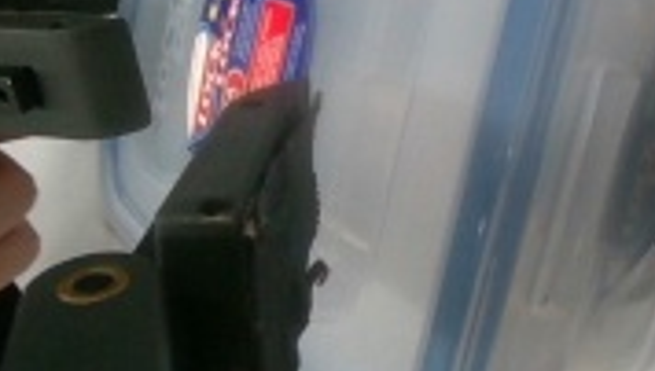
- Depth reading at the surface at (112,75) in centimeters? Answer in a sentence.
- That's 15.2 cm.
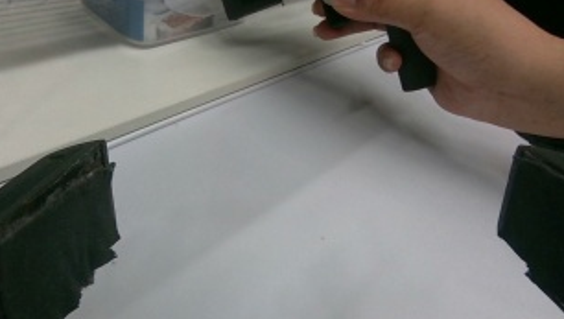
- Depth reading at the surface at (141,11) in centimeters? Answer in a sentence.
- That's 25.9 cm.
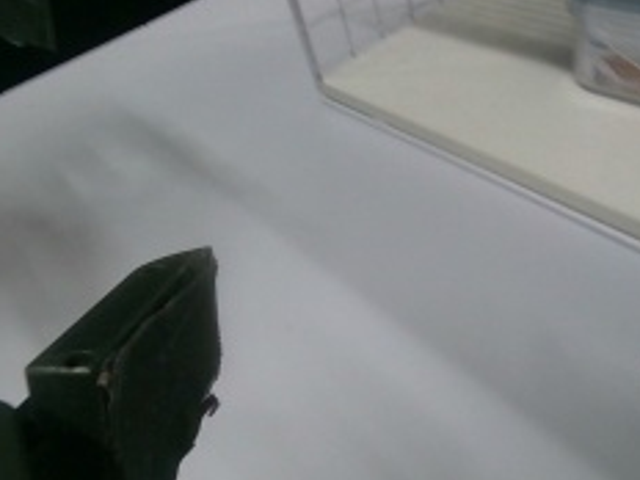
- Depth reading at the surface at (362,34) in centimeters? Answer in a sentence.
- That's 40.9 cm.
